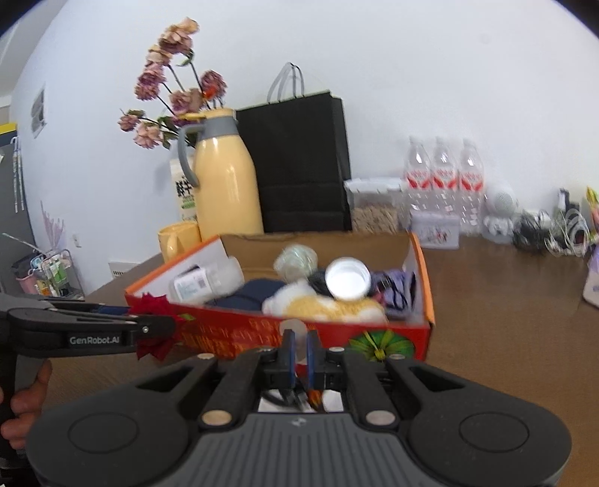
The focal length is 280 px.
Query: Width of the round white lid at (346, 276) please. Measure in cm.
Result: About 4.2 centimetres across.
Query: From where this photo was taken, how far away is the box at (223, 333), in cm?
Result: Close to 24.6 centimetres.
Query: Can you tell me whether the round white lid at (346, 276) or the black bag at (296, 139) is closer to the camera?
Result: The round white lid is closer.
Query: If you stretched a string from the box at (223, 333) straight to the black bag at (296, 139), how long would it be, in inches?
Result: It comes to 18.1 inches.
